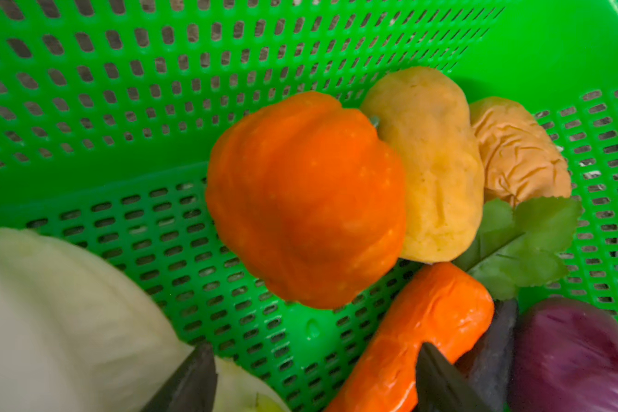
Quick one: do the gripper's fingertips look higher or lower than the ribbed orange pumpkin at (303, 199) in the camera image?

lower

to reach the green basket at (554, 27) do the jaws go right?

yep

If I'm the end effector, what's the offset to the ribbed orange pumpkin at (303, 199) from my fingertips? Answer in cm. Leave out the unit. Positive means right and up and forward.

-0.2, +3.8, +2.7

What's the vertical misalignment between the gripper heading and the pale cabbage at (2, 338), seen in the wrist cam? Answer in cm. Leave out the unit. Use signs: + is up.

+2.0

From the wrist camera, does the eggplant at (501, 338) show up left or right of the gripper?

right

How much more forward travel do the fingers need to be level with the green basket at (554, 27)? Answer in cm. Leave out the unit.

12.9

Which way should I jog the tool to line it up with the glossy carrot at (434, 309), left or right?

right

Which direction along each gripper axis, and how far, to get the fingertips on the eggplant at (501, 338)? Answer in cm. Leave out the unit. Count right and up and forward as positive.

+10.3, -5.8, +5.2

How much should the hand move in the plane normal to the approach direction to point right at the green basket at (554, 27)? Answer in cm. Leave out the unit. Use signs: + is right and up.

+13.8, +8.3

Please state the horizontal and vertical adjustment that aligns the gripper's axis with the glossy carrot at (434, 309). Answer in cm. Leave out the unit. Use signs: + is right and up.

+6.3, -3.6

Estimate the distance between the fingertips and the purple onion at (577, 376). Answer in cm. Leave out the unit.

14.8

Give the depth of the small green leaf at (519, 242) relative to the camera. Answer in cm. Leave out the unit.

16.6

